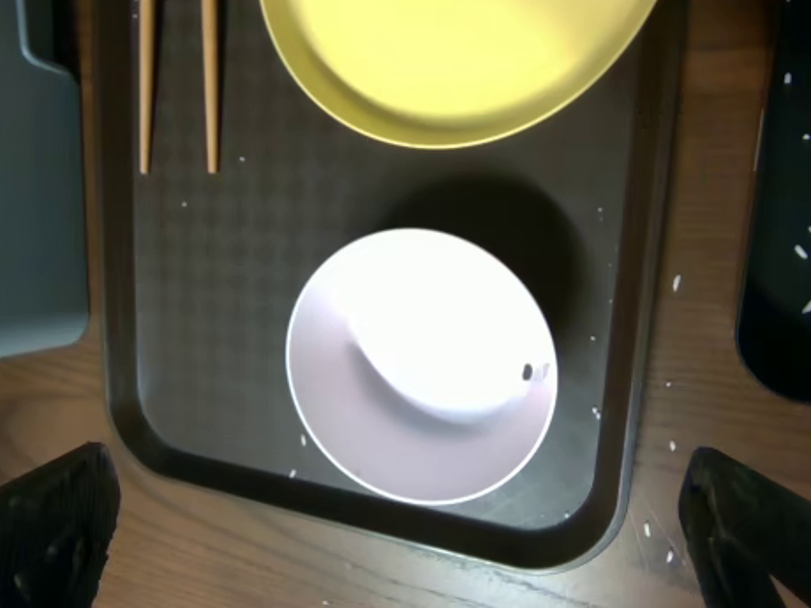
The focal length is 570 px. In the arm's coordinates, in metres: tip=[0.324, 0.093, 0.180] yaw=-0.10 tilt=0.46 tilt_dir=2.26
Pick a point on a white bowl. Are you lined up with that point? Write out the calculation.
White bowl: at (422, 360)
Going straight down, the gripper lands at: (522, 322)
Offset right in the image ≈ -0.049 m
Offset up in the image ≈ -0.023 m
Image right, in the arm's axes = (cos(yaw), sin(yaw)) = (cos(-0.10), sin(-0.10)) = (0.995, -0.100)
Image up, in the arm's axes = (-sin(yaw), cos(yaw)) = (0.100, 0.995)
Move = offset right × image right + offset up × image up = -0.049 × (0.995, -0.100) + (-0.023) × (0.100, 0.995) = (-0.051, -0.018) m
Goal = tip + move = (0.324, 0.093) + (-0.051, -0.018) = (0.273, 0.075) m
Length of the move = √((-0.051)² + (-0.018)²) = 0.054 m
Lined up (within 0.02 m)? 0.054 ≥ 0.02, so no
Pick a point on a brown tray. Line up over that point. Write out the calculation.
Brown tray: at (217, 240)
Going straight down, the gripper lands at: (522, 322)
Offset right in the image ≈ -0.170 m
Offset up in the image ≈ 0.035 m
Image right, in the arm's axes = (cos(yaw), sin(yaw)) = (cos(-0.10), sin(-0.10)) = (0.995, -0.100)
Image up, in the arm's axes = (-sin(yaw), cos(yaw)) = (0.100, 0.995)
Move = offset right × image right + offset up × image up = -0.170 × (0.995, -0.100) + 0.035 × (0.100, 0.995) = (-0.166, 0.052) m
Goal = tip + move = (0.324, 0.093) + (-0.166, 0.052) = (0.158, 0.145) m
Length of the move = √((-0.166)² + 0.052²) = 0.174 m
Lined up to begin with (within 0.02 m)? 0.174 ≥ 0.02, so no
